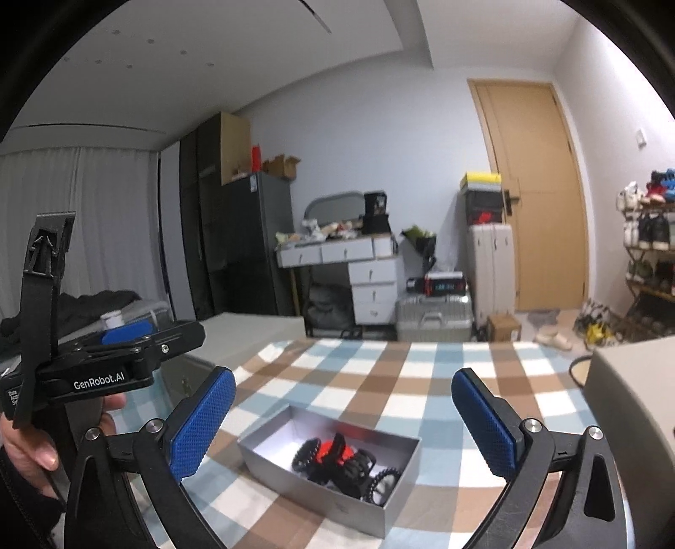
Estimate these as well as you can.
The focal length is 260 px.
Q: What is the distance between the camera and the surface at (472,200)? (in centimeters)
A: 151.8
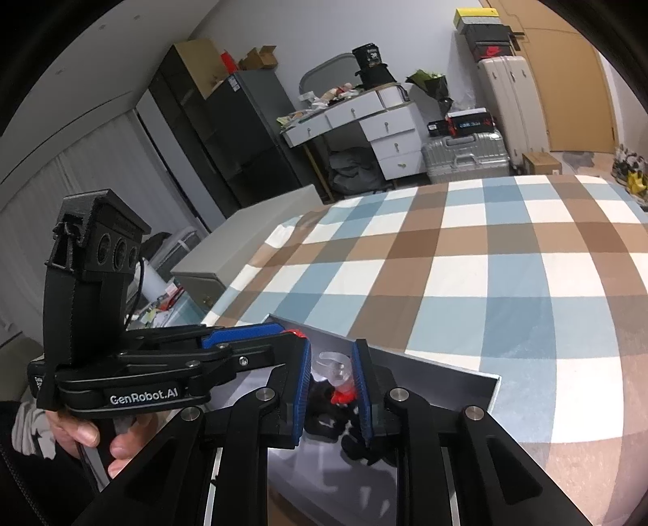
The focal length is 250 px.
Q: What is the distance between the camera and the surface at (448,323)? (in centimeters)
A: 19.4
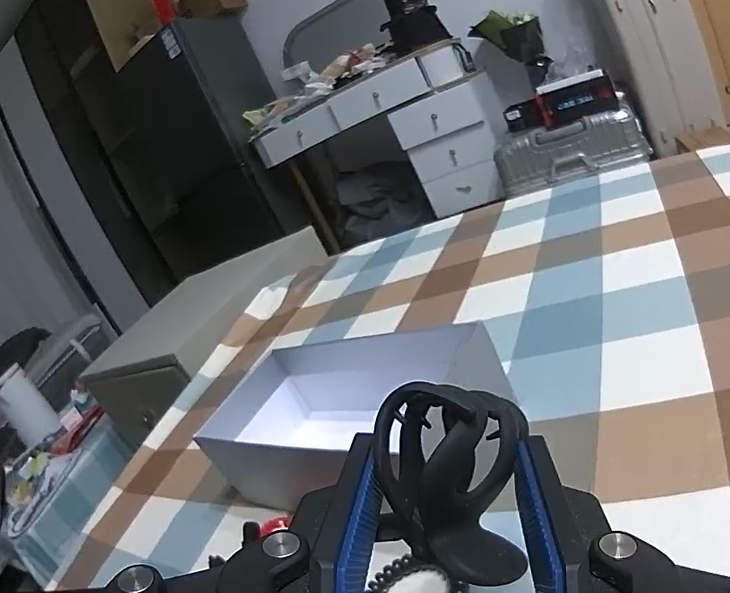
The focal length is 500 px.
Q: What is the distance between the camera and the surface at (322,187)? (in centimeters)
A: 229.3
